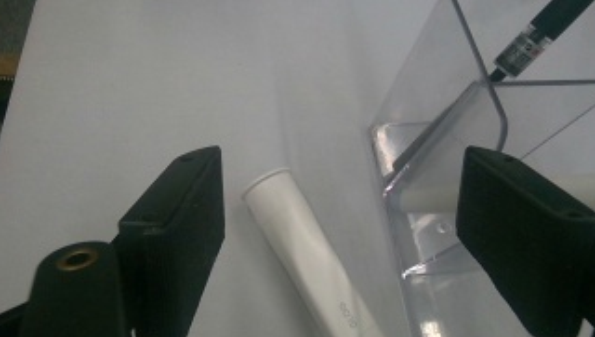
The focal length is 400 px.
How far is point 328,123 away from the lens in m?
0.226

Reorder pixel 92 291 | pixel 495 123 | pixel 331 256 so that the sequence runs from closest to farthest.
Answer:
pixel 92 291 → pixel 495 123 → pixel 331 256

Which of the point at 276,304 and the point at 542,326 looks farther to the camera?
the point at 276,304

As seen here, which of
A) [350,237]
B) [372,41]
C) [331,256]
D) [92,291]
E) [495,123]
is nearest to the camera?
[92,291]

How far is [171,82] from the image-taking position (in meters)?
0.222

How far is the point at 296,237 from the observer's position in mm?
173

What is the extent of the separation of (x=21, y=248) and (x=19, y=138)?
0.182 ft

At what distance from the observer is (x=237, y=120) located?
0.718ft

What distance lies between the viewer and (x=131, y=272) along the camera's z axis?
0.224 feet

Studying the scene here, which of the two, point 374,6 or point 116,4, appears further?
point 374,6

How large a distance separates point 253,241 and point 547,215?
14.0cm

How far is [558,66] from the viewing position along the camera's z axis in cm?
16.1

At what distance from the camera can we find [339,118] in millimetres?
229

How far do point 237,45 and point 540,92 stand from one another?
166 mm

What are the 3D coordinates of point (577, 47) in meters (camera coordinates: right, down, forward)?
(0.108, -0.047, 0.153)

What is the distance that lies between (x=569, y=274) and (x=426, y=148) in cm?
9.4

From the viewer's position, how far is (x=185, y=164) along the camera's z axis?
89 millimetres

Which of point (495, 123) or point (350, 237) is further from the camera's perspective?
point (350, 237)

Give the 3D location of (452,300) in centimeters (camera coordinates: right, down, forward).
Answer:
(7.4, 6.3, 19.4)

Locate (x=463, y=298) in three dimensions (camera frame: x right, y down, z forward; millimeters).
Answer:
(80, 62, 195)

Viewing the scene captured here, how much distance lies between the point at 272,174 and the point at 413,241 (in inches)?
3.01

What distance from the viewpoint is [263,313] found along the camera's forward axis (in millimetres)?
180

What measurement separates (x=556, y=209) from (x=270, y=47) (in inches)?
7.90
